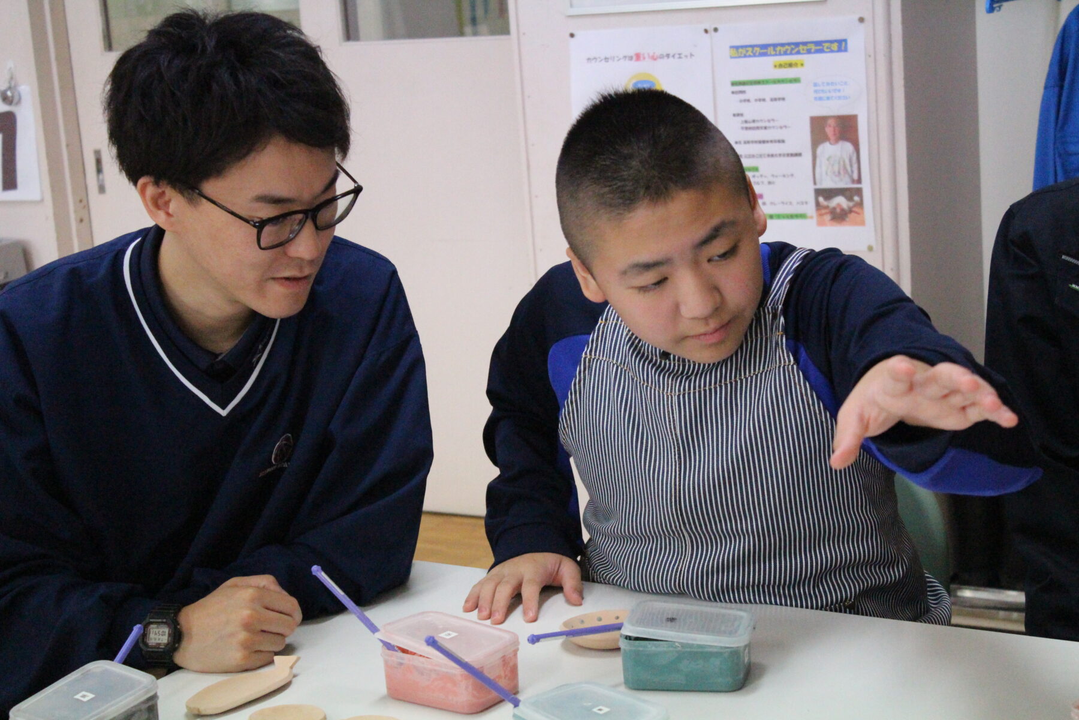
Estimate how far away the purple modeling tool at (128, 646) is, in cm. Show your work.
Edges: (141, 623), (117, 663)
Real span parallel to the image plane ≈ 4.7 cm
Apparent span = √((141 − 117)² + (663 − 623)²) = 47 px
Focal length ≈ 1030 px
Depth = focal length × real span / apparent span = 1030 × 4.7 / 47 = 103.0 cm
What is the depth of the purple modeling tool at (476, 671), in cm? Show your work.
Edges: (425, 637), (519, 704)
Real span parallel to the image plane ≈ 11.2 cm
Apparent span = √((519 − 425)² + (704 − 637)²) = 115 px
Depth = focal length × real span / apparent span = 1030 × 11.2 / 115 = 100.3 cm
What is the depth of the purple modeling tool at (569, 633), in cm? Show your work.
Edges: (527, 640), (623, 625)
Real span parallel to the image plane ≈ 10.5 cm
Apparent span = √((623 − 527)² + (640 − 625)²) = 97 px
Depth = focal length × real span / apparent span = 1030 × 10.5 / 97 = 111.5 cm
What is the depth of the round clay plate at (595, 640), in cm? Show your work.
Edges: (564, 620), (624, 620)
Real span parallel to the image plane ≈ 6.7 cm
Apparent span = 624 − 564 = 60 px
Depth = focal length × real span / apparent span = 1030 × 6.7 / 60 = 115.0 cm
